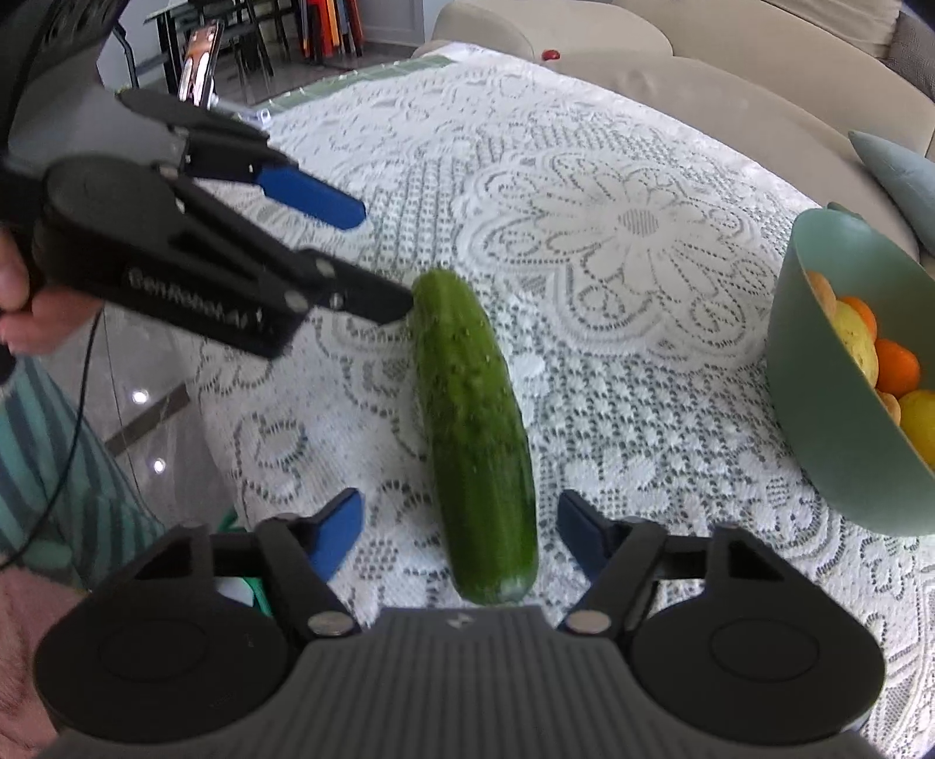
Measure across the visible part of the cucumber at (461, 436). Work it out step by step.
Physical span ≈ 3.4 cm
Opposite edges: (428, 442), (523, 427)
Span in the image = √((523 − 428)² + (442 − 427)²) = 96 px
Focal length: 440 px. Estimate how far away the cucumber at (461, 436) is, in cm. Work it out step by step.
Distance from the camera = focal length × physical span ÷ span in the image = 440 × 3.4 ÷ 96 = 15.6 cm
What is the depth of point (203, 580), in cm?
6.2
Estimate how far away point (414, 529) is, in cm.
16.7
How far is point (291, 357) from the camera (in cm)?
21.6
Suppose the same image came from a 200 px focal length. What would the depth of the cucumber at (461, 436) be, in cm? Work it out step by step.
Distance from the camera = focal length × physical span ÷ span in the image = 200 × 3.4 ÷ 96 = 7.1 cm
